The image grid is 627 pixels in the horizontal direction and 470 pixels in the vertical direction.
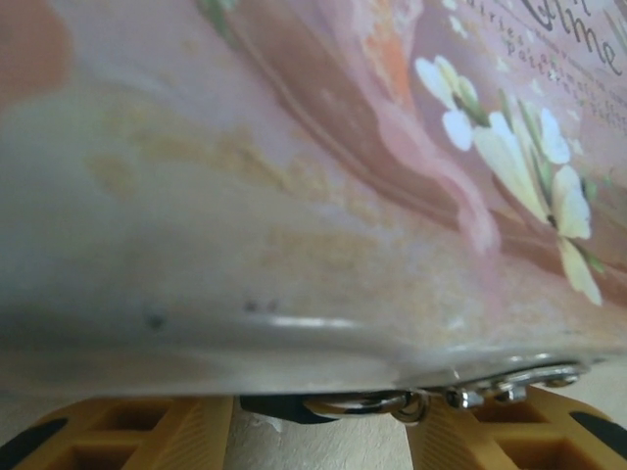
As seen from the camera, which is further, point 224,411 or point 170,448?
point 224,411

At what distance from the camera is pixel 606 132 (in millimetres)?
72

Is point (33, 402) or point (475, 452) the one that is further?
point (33, 402)

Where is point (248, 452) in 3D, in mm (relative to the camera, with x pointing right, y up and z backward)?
(-16, -58, -99)

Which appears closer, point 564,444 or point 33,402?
point 564,444

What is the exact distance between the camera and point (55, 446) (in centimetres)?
5.7

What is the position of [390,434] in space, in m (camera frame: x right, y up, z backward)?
(0.027, -0.067, -0.125)

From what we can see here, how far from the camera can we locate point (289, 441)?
0.348ft

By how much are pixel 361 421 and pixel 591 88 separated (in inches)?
4.23

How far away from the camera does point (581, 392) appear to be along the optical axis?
201mm

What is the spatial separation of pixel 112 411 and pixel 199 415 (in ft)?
0.051

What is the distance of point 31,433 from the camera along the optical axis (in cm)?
6.0

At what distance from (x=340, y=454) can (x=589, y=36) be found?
4.97 inches

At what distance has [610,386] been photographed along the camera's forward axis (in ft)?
0.721

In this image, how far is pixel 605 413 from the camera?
0.683 ft

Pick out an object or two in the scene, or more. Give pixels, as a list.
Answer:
- silver shackle [367,401]
- padlock [279,408]
- tin [295,148]

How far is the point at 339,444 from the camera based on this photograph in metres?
0.114

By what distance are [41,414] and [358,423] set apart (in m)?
0.085
